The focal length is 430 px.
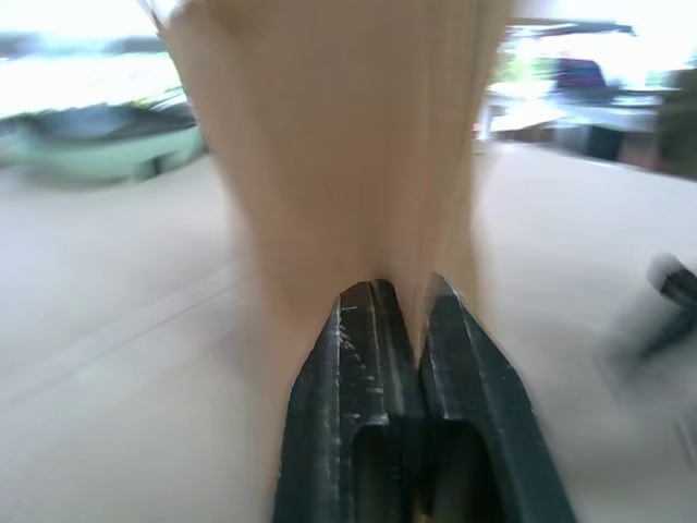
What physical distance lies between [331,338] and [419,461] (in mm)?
22

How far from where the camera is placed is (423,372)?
0.062 meters

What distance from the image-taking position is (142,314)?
0.845ft

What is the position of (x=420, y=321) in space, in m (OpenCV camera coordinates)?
(0.012, 0.009, 0.069)

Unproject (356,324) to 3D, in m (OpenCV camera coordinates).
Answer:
(0.001, 0.009, 0.069)

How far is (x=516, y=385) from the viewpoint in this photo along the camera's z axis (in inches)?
2.38

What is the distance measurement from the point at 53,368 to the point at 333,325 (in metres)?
0.212

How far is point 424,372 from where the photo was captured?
6.2 cm

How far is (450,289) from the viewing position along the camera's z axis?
7.5cm

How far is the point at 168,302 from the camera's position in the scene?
0.268m

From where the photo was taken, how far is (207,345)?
0.235 m

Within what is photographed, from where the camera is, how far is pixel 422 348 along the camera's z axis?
2.55 inches

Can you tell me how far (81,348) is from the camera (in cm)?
23.1

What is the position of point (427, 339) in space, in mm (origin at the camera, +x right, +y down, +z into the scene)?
(12, 11, 66)

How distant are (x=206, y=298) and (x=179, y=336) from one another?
0.125 ft
